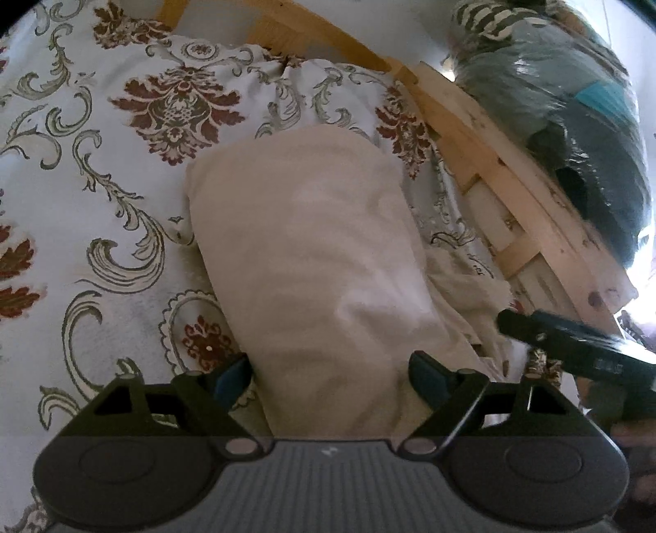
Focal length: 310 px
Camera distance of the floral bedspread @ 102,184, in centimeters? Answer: Roughly 18.2 centimeters.
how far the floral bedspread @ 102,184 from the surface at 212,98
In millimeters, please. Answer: Roughly 191 millimeters.
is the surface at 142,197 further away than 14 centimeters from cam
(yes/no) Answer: Yes.
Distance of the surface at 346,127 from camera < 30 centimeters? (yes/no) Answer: No.
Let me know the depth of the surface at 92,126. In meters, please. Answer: Roughly 0.192 meters.
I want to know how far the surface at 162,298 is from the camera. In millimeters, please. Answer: Roughly 174 millimeters.
